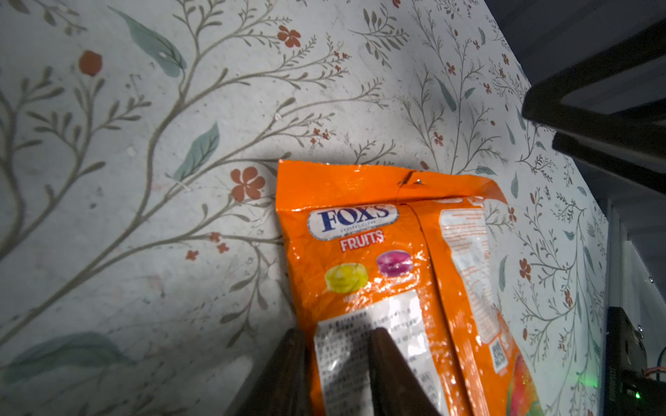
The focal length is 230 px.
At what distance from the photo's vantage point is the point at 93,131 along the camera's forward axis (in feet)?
0.269

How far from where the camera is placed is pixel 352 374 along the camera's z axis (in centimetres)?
8.3

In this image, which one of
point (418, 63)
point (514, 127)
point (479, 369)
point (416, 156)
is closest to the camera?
point (479, 369)

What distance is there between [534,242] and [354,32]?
0.235 m

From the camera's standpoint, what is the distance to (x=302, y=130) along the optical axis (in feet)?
0.410

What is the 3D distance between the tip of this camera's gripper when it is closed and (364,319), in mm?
17

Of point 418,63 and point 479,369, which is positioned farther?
point 418,63

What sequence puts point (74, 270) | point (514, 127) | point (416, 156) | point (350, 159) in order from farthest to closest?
point (514, 127)
point (416, 156)
point (350, 159)
point (74, 270)

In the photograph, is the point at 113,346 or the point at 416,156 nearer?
the point at 113,346

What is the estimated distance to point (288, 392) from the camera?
6.6cm

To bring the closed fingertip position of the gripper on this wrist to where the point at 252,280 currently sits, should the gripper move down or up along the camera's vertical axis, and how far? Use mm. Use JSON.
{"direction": "up", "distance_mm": 22}

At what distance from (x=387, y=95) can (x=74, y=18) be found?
6.20 inches

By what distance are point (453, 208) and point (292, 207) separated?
0.083m

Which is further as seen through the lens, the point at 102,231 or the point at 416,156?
the point at 416,156

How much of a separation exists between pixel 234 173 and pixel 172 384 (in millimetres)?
74

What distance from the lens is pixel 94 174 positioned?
7.9 centimetres

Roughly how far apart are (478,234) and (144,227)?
5.96 inches

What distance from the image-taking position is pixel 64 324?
6.8cm

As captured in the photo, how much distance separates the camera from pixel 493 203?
0.201 meters

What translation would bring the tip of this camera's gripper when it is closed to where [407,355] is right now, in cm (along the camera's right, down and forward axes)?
(2.8, 0.2, -0.7)

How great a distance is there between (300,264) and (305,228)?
0.014 meters

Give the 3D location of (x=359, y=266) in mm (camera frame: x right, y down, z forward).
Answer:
(11, 22, 93)

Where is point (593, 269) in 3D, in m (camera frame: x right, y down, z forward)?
(0.308, 0.069, 0.275)

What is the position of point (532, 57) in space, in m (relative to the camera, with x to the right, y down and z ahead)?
(0.310, -0.219, 0.361)

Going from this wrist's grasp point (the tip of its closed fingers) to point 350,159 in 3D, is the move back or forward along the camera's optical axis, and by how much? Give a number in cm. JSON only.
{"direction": "forward", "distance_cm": 4.0}

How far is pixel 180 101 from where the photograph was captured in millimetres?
98

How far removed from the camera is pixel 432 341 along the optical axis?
93mm
